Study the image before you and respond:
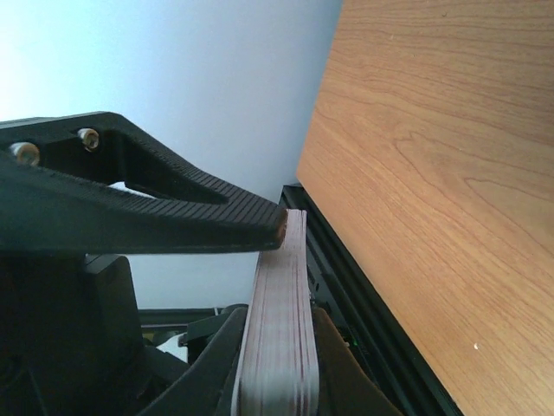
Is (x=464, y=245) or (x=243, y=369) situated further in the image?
(x=464, y=245)

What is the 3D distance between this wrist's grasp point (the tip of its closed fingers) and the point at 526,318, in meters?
0.152

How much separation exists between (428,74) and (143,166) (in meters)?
0.233

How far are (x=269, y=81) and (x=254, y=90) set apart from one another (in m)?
0.026

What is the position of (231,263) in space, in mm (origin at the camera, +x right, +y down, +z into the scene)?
(-85, 103, 631)

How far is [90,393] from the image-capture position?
111 mm

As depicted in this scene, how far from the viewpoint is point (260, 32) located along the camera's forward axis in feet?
1.449

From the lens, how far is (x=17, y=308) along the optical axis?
0.083 m

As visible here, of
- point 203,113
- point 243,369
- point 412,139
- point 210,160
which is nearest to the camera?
point 243,369

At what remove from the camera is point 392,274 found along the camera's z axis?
0.276 metres

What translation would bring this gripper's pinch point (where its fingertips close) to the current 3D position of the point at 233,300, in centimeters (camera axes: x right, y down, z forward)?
(-9.0, 15.2, 58.4)

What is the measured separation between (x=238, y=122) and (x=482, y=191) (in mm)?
363

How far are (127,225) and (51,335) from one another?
0.145 ft

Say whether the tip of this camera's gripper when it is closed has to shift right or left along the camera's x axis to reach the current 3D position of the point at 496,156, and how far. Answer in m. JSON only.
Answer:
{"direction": "right", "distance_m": 0.127}

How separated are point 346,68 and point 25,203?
1.206 ft

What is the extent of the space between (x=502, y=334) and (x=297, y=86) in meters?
0.400

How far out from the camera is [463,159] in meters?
0.219

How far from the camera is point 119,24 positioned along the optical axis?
1.328 feet

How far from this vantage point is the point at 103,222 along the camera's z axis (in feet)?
0.253

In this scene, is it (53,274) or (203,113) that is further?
(203,113)

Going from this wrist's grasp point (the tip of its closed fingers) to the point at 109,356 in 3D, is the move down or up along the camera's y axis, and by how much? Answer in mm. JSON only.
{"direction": "down", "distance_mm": 19}

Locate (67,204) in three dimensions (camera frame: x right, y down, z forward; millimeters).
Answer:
(-47, -1, 75)

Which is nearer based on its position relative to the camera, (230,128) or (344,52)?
(344,52)

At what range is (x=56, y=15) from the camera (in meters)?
0.388

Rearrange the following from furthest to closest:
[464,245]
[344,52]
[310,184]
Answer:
[310,184], [344,52], [464,245]

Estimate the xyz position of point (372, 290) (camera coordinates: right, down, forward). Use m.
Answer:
(0.086, 0.075, 0.305)

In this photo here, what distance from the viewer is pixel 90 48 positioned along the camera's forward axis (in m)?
0.411
